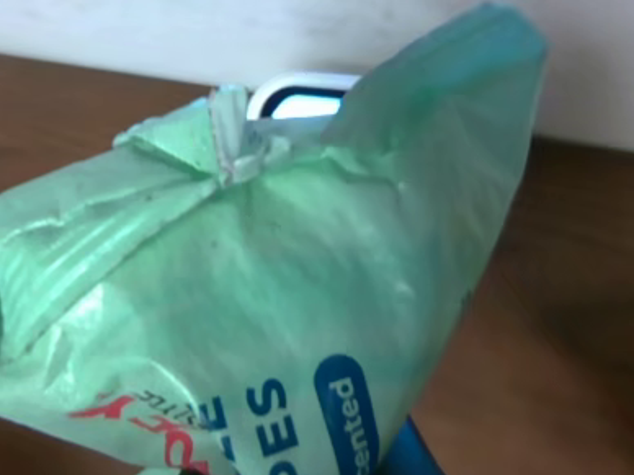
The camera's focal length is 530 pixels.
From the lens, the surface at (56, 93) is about 0.35 metres away.
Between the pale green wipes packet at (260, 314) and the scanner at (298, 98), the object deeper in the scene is the scanner.
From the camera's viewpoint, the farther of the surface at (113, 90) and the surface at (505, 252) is the surface at (113, 90).
